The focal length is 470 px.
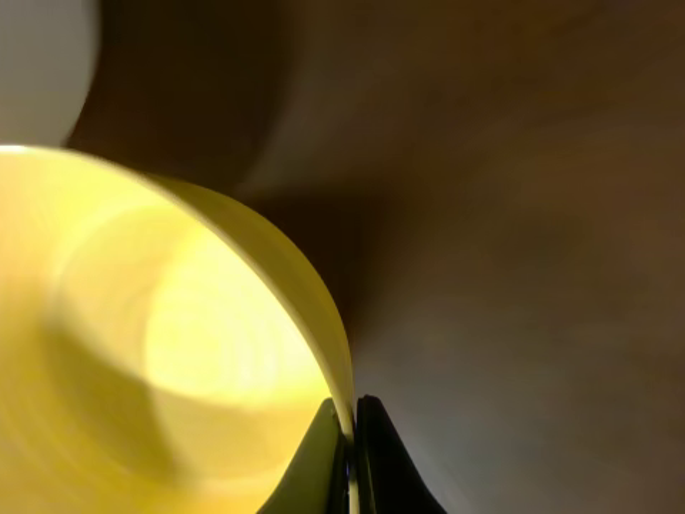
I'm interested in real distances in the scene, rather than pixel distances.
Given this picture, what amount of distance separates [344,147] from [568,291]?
0.080 meters

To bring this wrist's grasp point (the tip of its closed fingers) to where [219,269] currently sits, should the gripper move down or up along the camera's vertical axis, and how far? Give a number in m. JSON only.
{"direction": "up", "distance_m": 0.030}

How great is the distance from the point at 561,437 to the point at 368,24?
139mm

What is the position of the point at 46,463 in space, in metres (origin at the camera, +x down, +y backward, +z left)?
(0.061, -0.138, 0.087)

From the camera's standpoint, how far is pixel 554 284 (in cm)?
13.6

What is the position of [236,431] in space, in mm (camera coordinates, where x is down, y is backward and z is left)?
(54, -144, 33)

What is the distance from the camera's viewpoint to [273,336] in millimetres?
135

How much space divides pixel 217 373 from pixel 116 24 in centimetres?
11.4

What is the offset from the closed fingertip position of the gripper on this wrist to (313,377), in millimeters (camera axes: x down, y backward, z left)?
(1, -39, 10)

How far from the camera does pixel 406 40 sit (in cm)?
13.1

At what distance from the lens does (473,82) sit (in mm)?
129

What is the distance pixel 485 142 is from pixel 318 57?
0.055 m

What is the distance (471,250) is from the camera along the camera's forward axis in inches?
5.45

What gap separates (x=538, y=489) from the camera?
149 mm

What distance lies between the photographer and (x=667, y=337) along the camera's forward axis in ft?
0.432

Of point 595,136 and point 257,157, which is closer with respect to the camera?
point 595,136

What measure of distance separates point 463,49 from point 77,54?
12.2 cm

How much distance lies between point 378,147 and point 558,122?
51 millimetres

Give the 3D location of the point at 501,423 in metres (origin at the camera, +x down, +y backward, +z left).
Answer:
(0.054, -0.147, -0.051)

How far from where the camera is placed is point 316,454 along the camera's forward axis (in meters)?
0.069

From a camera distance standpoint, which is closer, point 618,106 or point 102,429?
point 618,106

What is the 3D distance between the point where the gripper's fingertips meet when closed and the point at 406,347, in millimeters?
57

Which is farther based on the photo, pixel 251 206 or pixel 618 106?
pixel 251 206

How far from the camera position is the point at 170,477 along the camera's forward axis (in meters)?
0.146

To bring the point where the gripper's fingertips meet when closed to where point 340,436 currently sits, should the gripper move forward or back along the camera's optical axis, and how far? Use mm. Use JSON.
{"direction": "back", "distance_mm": 19}
